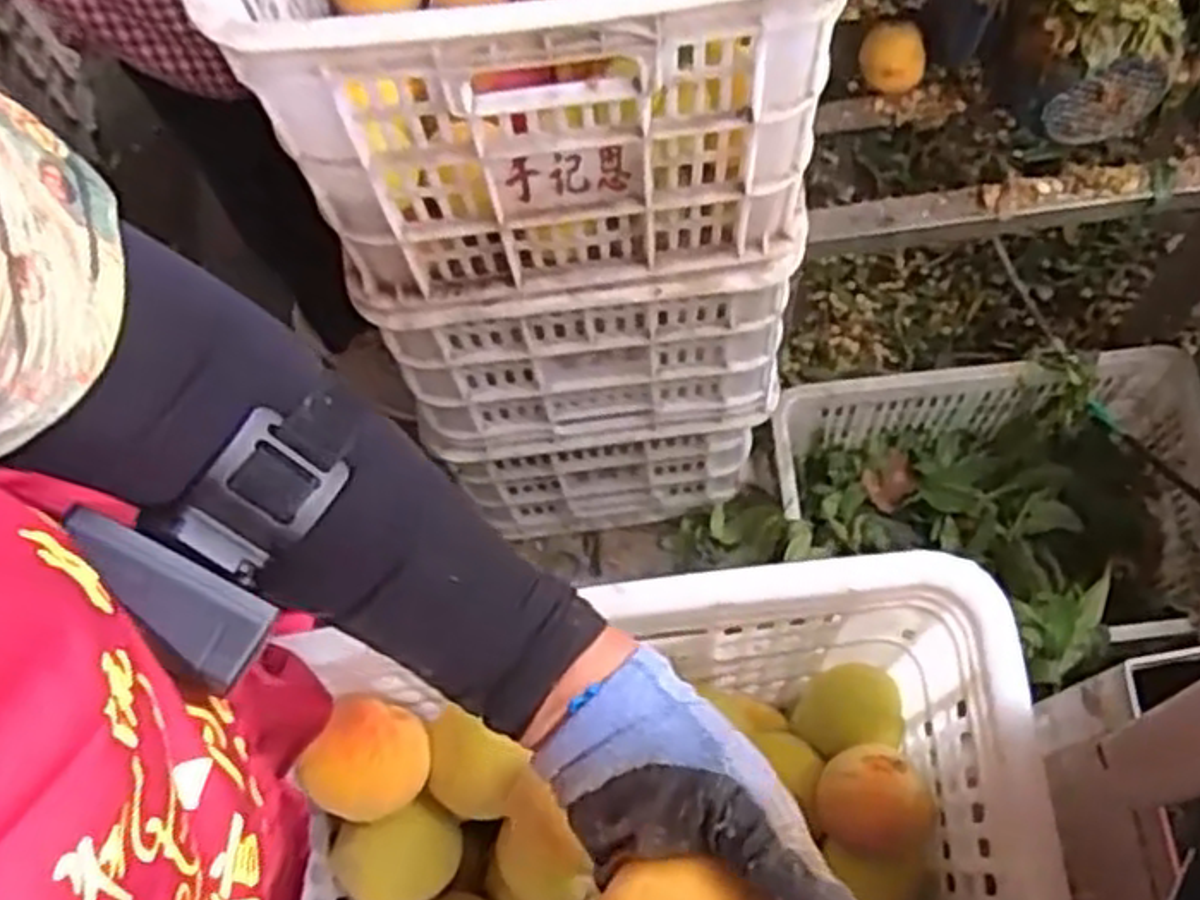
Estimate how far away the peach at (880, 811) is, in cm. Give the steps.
Opposite edges: (811, 803), (935, 803)
True size ≈ 6.8 cm
Size in pixels = 935 − 811 = 124 px
Focal length ≈ 1050 px
Depth = focal length × true size / size in pixels = 1050 × 6.8 / 124 = 57.6 cm
